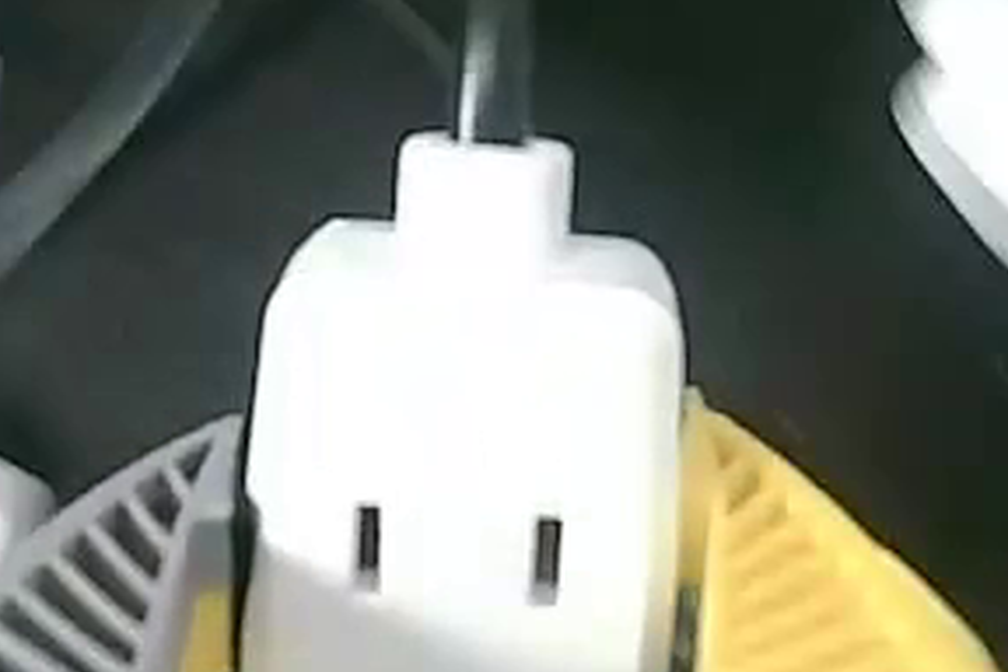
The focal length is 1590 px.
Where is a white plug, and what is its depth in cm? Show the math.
Position in the image: (467, 407)
Edges: (260, 534), (673, 554)
Apparent size = √((673 − 260)² + (554 − 534)²) = 413 px
Real size ≈ 3.1 cm
Distance = focal length × real size / apparent size = 1590 × 3.1 / 413 = 11.9 cm
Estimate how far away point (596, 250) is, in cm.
12.8
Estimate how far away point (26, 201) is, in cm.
22.3
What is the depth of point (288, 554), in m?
0.122
